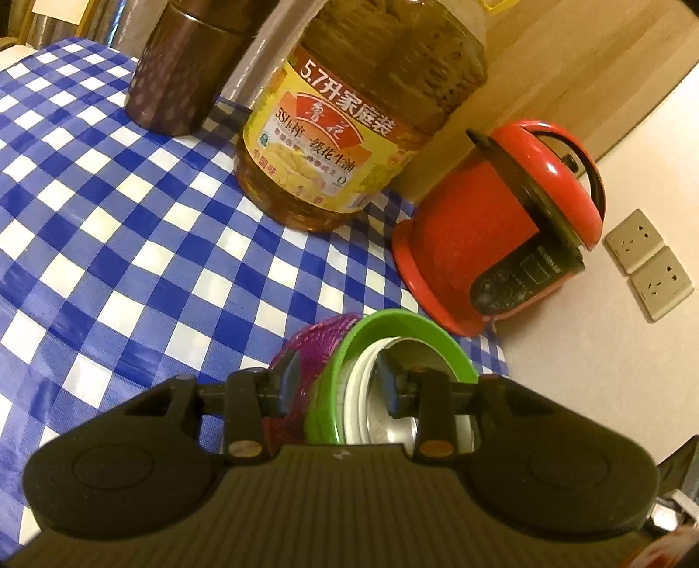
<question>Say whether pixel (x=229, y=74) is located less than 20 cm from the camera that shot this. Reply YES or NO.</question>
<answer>NO</answer>
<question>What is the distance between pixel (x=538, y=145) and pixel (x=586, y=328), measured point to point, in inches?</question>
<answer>Approximately 11.2 in.</answer>
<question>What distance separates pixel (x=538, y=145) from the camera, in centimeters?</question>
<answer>It's roughly 29.4 cm from the lens.</answer>
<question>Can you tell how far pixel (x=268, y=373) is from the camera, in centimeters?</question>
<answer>The camera is 10.5 cm from pixel (x=268, y=373).</answer>
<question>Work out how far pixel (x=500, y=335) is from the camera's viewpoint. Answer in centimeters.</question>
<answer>Roughly 52.2 cm.</answer>
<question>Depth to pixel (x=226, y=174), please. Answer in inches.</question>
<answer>13.1 in from the camera.</answer>
